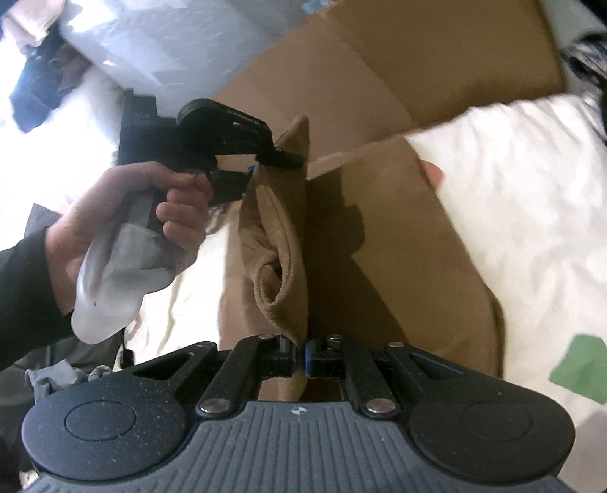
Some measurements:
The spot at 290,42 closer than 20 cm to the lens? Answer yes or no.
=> No
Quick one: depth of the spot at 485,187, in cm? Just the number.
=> 23.3
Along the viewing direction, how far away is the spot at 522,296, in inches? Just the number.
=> 6.5
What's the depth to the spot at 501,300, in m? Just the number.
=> 0.172
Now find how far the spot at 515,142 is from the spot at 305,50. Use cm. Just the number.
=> 28.7
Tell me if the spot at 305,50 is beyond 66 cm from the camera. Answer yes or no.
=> No
